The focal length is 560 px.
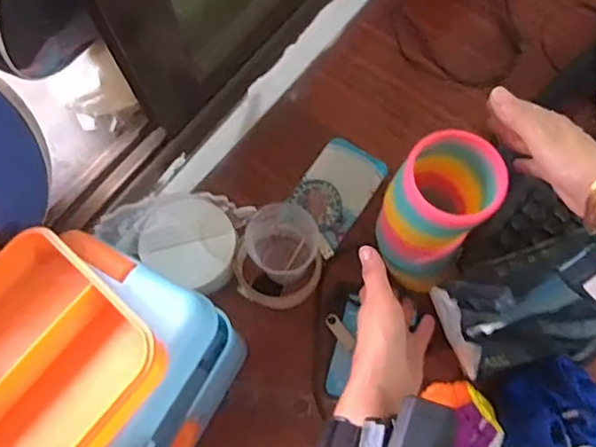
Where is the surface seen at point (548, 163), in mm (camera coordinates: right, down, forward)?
(170, -41, 371)

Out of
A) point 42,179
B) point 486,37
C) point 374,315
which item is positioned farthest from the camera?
point 486,37

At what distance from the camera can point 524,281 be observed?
1.541 feet

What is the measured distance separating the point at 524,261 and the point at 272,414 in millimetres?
274

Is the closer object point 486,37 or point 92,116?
point 92,116

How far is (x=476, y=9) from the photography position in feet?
2.250

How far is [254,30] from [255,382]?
13.61 inches

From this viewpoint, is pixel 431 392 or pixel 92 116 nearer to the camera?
pixel 431 392

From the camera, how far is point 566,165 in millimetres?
362

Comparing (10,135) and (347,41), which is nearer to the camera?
(10,135)

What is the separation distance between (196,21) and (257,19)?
67 mm

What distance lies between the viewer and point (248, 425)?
53.5 cm

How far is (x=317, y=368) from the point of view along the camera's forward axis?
21.22 inches

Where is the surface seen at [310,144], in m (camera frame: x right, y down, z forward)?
(0.015, -0.094, 0.659)

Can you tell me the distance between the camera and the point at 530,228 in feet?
1.745

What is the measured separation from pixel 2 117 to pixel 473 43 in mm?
508

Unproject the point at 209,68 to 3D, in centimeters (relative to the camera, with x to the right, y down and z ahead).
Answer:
(-8.3, -14.7, 53.4)

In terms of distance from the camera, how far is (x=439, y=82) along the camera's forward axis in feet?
2.140

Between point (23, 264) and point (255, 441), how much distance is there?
0.872 ft

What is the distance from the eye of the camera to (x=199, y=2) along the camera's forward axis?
20.37 inches

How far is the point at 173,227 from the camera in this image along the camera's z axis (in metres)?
0.556

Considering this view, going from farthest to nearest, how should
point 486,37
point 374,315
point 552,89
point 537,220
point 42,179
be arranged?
point 486,37, point 552,89, point 537,220, point 42,179, point 374,315

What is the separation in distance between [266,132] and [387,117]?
0.471ft
